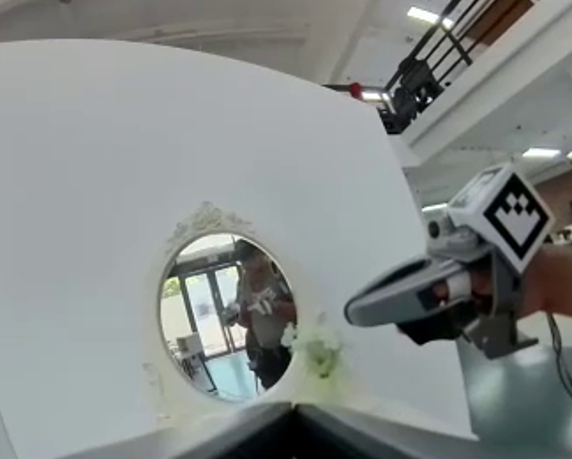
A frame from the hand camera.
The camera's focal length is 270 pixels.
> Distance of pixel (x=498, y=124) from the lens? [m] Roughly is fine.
2.82 metres
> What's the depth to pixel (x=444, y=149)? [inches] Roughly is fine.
127 inches
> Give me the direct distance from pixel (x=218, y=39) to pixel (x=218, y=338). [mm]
5373 millimetres
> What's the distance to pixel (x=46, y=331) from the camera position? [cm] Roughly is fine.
69 centimetres
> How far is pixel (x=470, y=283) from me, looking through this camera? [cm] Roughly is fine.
19 centimetres
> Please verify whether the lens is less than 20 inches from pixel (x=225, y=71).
No
